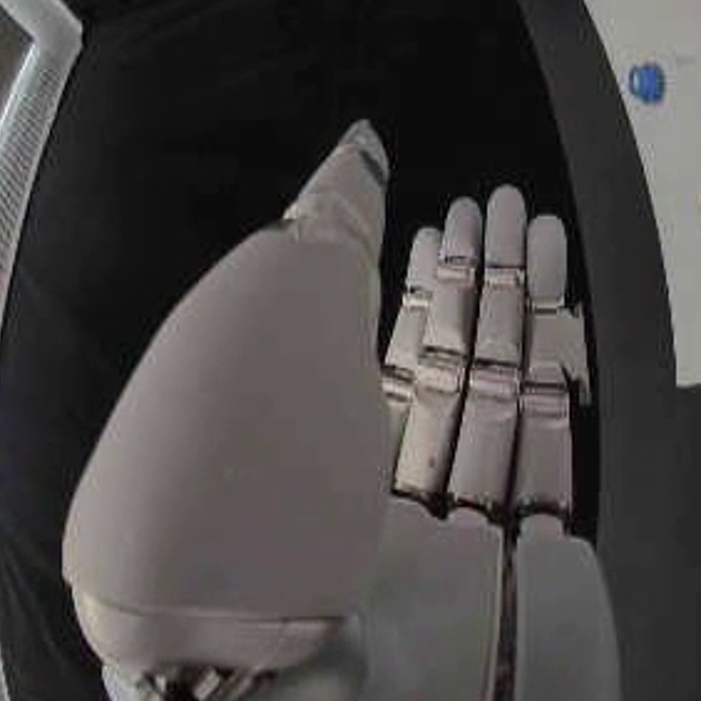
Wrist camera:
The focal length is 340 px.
What is the depth value of the surface at x=398, y=6? I need it in centimeters. ~65.8 centimeters
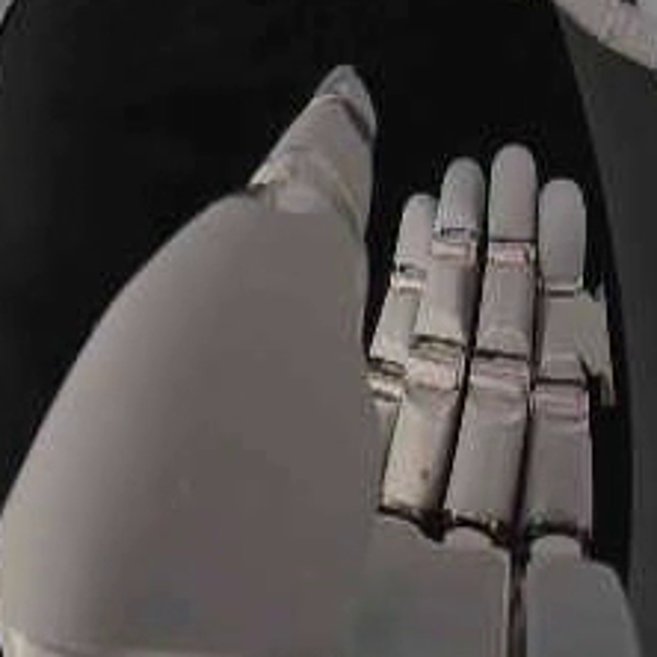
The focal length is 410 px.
What is the depth value of the surface at x=143, y=208? I need it in centimeters. ~74.3 centimeters
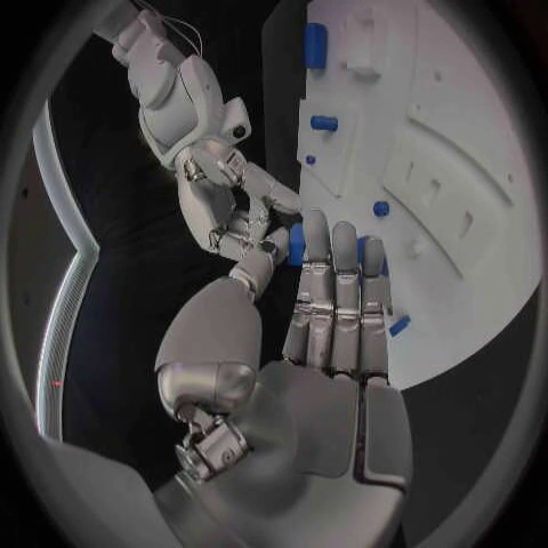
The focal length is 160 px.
What is the depth value of the surface at x=312, y=159? I need it in centimeters. ~23.9 centimeters
